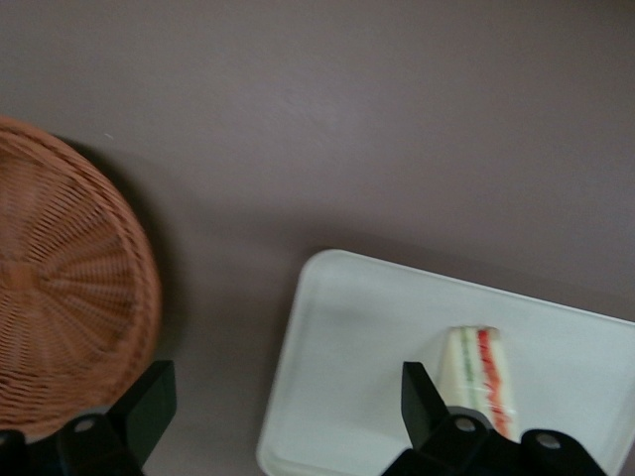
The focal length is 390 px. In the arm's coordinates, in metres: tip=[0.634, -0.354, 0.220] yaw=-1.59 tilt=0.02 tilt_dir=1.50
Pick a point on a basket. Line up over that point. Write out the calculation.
Basket: at (60, 288)
Spot straight below the gripper: (310, 260)
Offset right in the image ~ -0.246 m
Offset up in the image ~ -0.024 m
Image right, in the arm's axes = (cos(yaw), sin(yaw)) = (cos(-1.59), sin(-1.59)) = (-0.019, -1.000)
Image up, in the arm's axes = (-sin(yaw), cos(yaw)) = (1.000, -0.019)
Move = offset right * image right + offset up * image up = -0.246 * (-0.019, -1.000) + (-0.024) * (1.000, -0.019) = (-0.019, 0.246) m
Goal = tip + move = (0.634, -0.354) + (-0.019, 0.246) = (0.615, -0.108) m
Length of the move = sqrt((-0.019)**2 + 0.246**2) = 0.247 m
Lined up already (within 0.02 m)? 0.247 >= 0.02, so no
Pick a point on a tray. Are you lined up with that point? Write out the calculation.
Tray: at (367, 338)
Spot straight below the gripper: (310, 260)
Offset right in the image ~ 0.057 m
Offset up in the image ~ -0.082 m
Image right, in the arm's axes = (cos(yaw), sin(yaw)) = (cos(-1.59), sin(-1.59)) = (-0.019, -1.000)
Image up, in the arm's axes = (-sin(yaw), cos(yaw)) = (1.000, -0.019)
Move = offset right * image right + offset up * image up = 0.057 * (-0.019, -1.000) + (-0.082) * (1.000, -0.019) = (-0.083, -0.055) m
Goal = tip + move = (0.634, -0.354) + (-0.083, -0.055) = (0.551, -0.409) m
Length of the move = sqrt((-0.083)**2 + (-0.055)**2) = 0.100 m
Lined up (within 0.02 m)? 0.100 >= 0.02, so no
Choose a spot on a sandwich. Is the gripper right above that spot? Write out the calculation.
Sandwich: at (477, 383)
Spot straight below the gripper: (310, 260)
Offset right in the image ~ 0.152 m
Offset up in the image ~ -0.106 m
Image right, in the arm's axes = (cos(yaw), sin(yaw)) = (cos(-1.59), sin(-1.59)) = (-0.019, -1.000)
Image up, in the arm's axes = (-sin(yaw), cos(yaw)) = (1.000, -0.019)
Move = offset right * image right + offset up * image up = 0.152 * (-0.019, -1.000) + (-0.106) * (1.000, -0.019) = (-0.109, -0.150) m
Goal = tip + move = (0.634, -0.354) + (-0.109, -0.150) = (0.525, -0.504) m
Length of the move = sqrt((-0.109)**2 + (-0.150)**2) = 0.185 m
Lined up (within 0.02 m)? 0.185 >= 0.02, so no
